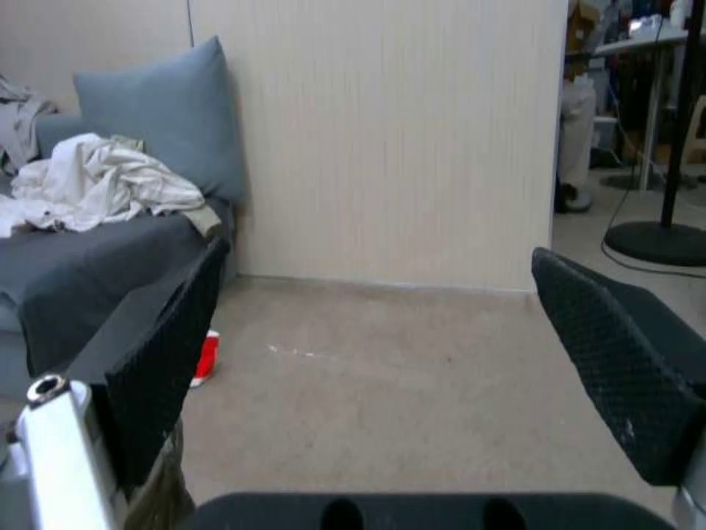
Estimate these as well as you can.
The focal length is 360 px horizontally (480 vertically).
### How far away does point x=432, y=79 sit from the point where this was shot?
about 1.16 meters

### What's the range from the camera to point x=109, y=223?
about 1.12 meters

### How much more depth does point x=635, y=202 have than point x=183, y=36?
about 0.64 meters

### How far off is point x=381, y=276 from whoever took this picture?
about 1.37 meters

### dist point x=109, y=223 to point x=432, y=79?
about 1.08 meters

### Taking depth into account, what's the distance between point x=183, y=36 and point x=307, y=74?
about 0.53 meters

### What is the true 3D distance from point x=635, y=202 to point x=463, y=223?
about 1.45 meters

